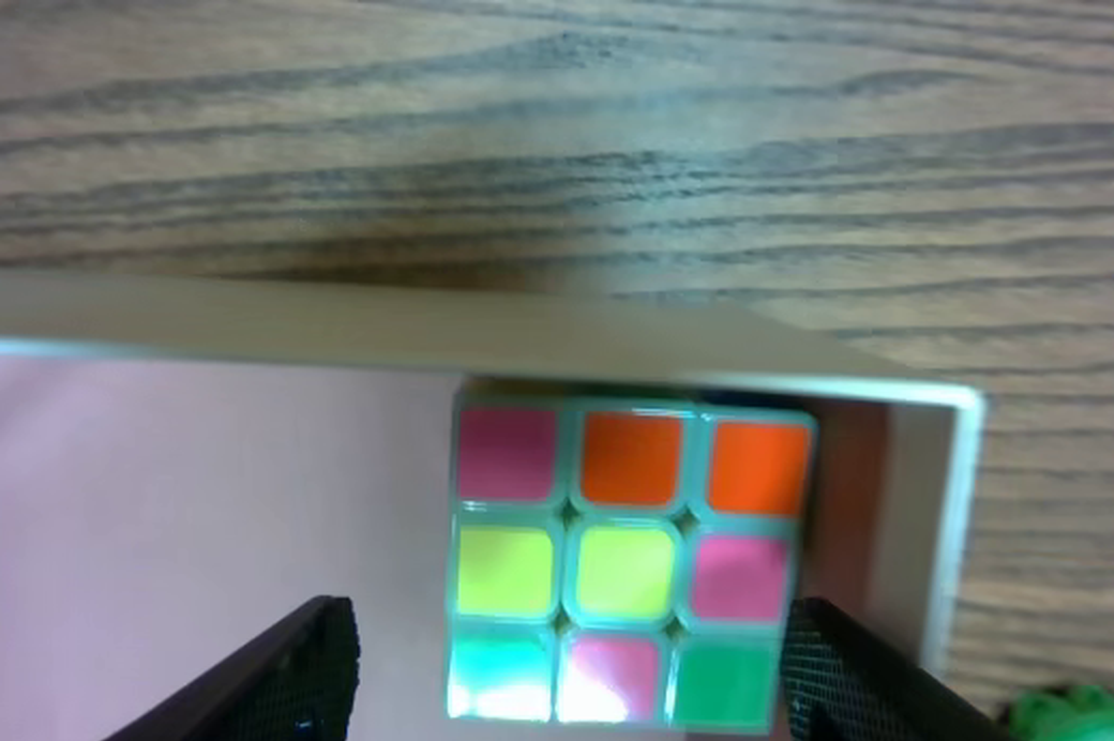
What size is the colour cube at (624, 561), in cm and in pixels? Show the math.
True size ≈ 5.3 cm
Edges: (452, 551), (794, 571)
Size in pixels = √((794 - 452)² + (571 - 551)²) = 343 px
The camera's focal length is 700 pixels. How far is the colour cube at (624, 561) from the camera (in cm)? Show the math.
Distance from the camera = focal length · true size / size in pixels = 700 · 5.3 / 343 = 10.8 cm
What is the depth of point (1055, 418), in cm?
16.8
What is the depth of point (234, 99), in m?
0.149
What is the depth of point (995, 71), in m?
0.152
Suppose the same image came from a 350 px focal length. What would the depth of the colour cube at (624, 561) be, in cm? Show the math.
Distance from the camera = focal length · true size / size in pixels = 350 · 5.3 / 343 = 5.4 cm
